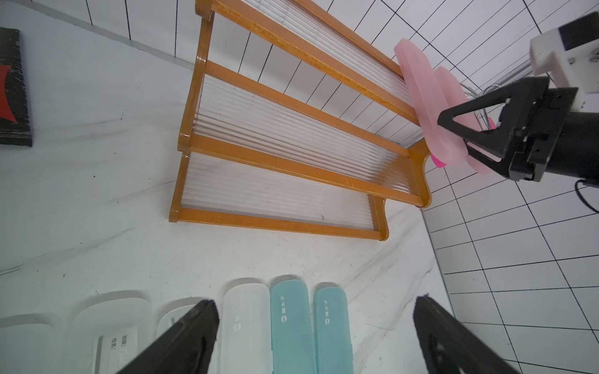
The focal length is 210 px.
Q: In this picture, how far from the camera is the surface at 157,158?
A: About 14.3 in.
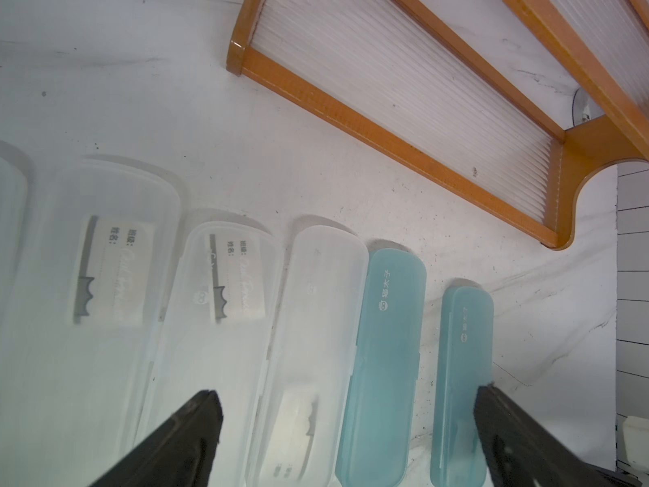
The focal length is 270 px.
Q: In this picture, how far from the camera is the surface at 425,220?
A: About 12.7 in.
